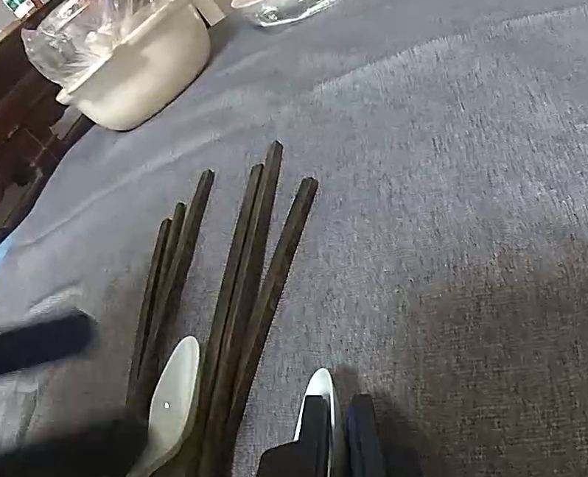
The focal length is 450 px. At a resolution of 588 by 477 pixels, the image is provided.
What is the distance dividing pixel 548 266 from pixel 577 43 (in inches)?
5.13

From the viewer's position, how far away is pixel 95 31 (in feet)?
1.175

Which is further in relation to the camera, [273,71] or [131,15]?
[131,15]

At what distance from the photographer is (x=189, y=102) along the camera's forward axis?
38.7 centimetres

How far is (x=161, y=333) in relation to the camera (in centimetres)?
19.7

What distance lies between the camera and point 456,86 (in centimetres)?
19.4

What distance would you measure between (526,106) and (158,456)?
0.642ft

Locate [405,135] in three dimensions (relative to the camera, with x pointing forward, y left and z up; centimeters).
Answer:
(19.1, -4.8, 4.6)

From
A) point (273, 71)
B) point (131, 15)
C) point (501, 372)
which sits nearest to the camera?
point (501, 372)

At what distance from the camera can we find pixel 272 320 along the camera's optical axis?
6.47 inches

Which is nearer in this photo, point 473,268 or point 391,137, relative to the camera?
point 473,268

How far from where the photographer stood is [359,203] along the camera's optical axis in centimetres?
17.8

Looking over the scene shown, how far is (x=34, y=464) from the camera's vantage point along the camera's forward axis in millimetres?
84

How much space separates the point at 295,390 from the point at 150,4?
0.385 meters

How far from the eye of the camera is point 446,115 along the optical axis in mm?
185

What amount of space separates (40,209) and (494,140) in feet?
1.616

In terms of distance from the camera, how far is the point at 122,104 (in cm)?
40.9

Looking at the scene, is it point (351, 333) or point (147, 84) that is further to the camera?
point (147, 84)

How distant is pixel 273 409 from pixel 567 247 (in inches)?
4.15

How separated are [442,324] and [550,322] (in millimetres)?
32

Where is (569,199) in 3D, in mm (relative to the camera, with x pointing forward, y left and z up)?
(126, -88, 15)

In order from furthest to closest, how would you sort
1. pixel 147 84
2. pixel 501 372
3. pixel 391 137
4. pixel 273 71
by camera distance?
pixel 147 84, pixel 273 71, pixel 391 137, pixel 501 372

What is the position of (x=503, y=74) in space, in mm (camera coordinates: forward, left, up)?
(182, -93, 78)
